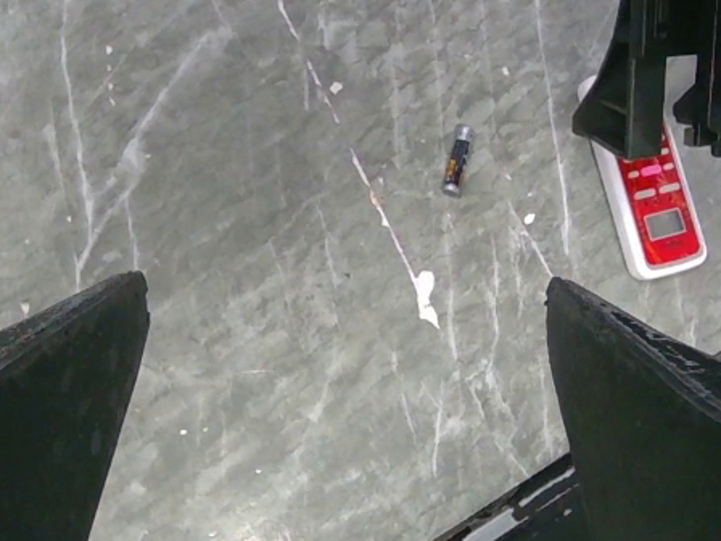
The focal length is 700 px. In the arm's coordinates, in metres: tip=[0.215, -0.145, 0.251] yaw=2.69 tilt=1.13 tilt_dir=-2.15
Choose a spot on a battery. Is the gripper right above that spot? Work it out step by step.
Battery: at (451, 187)
Spot straight below the gripper: (242, 334)
Error right in the image ~ 0.116 m
Error up in the image ~ 0.088 m
Image right, in the arm's axes = (cos(yaw), sin(yaw)) = (cos(2.69), sin(2.69)) = (-0.900, 0.436)
Image up, in the arm's axes = (-sin(yaw), cos(yaw)) = (-0.436, -0.900)
Move = error right * image right + error up * image up = 0.116 * (-0.900, 0.436) + 0.088 * (-0.436, -0.900) = (-0.143, -0.029) m
Goal = tip + move = (0.215, -0.145) + (-0.143, -0.029) = (0.072, -0.174) m
Length of the move = sqrt((-0.143)**2 + (-0.029)**2) = 0.146 m
Lined up (within 0.02 m)? 0.146 >= 0.02, so no
